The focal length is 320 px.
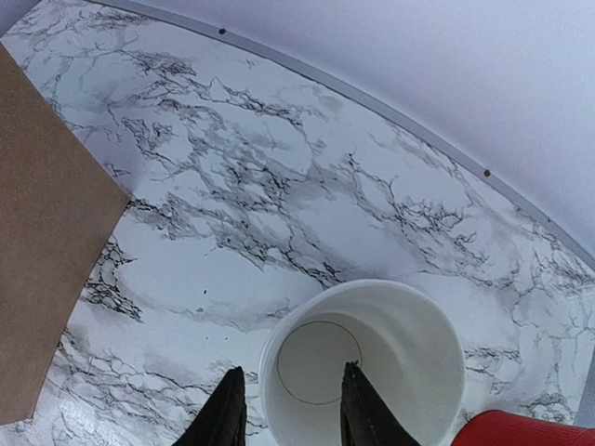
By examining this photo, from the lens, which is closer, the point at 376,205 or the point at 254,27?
the point at 376,205

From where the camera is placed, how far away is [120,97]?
1.065 feet

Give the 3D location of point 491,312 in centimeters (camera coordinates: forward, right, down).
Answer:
(29.7, 22.3, 10.2)

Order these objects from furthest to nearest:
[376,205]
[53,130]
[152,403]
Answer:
[376,205] → [152,403] → [53,130]

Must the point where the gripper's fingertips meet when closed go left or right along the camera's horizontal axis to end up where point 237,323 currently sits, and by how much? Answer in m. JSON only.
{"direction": "left", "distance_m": 0.047}

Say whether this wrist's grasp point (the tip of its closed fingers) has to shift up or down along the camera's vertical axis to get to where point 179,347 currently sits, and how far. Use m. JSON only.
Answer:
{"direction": "down", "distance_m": 0.059}

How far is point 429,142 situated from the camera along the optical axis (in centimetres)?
35.7

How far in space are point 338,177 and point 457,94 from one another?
0.169 m

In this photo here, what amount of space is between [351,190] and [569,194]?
307mm

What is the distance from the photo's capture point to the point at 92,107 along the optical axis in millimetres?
317

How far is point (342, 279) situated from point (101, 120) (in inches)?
12.39

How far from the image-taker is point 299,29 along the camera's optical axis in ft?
1.114

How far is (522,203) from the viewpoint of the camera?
1.146 ft

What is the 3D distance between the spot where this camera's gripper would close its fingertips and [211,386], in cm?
19.1

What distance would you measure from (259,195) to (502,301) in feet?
0.968

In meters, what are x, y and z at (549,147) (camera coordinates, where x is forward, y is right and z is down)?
(0.281, 0.302, -0.085)

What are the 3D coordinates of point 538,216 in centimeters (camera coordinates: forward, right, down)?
(34.9, 34.1, -0.6)

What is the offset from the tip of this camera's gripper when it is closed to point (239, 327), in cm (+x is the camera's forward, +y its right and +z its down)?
(17.3, -4.5, 4.1)

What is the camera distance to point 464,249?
316mm

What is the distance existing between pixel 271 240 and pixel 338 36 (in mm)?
242

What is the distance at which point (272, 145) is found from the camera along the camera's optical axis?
0.325 m

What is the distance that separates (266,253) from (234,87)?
195 millimetres

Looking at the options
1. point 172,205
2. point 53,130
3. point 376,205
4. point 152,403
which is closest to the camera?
point 53,130

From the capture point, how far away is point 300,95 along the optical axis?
1.153ft

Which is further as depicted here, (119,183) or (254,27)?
(254,27)

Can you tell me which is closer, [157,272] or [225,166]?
[157,272]

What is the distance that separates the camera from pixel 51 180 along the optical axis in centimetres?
17.5
